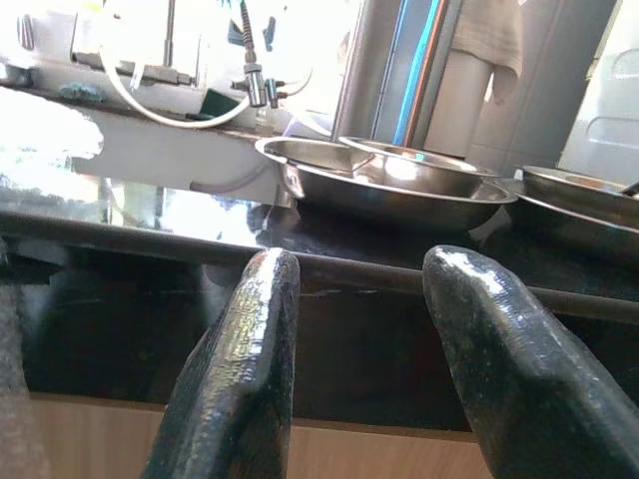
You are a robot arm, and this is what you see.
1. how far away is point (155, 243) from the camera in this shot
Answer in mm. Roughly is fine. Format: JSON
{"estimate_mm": 201}
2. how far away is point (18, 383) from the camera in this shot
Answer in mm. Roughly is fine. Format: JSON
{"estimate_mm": 220}
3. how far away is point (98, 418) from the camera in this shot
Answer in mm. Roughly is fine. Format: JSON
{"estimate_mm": 245}
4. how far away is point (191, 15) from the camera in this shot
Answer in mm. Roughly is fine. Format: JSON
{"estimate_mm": 653}
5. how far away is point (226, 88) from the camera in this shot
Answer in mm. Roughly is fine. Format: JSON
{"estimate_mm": 679}
